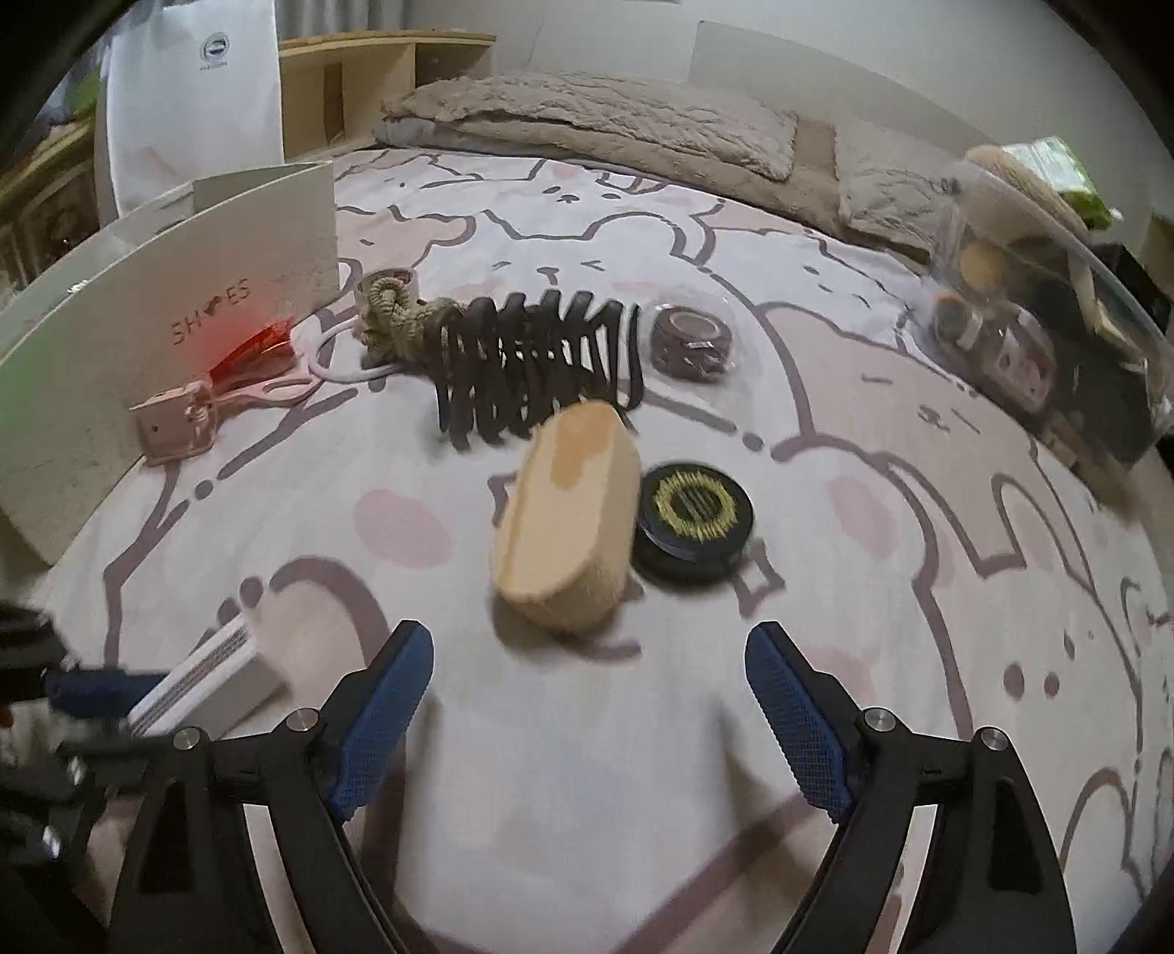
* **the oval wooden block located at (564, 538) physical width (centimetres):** 4.5
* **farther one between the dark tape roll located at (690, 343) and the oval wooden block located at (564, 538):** dark tape roll
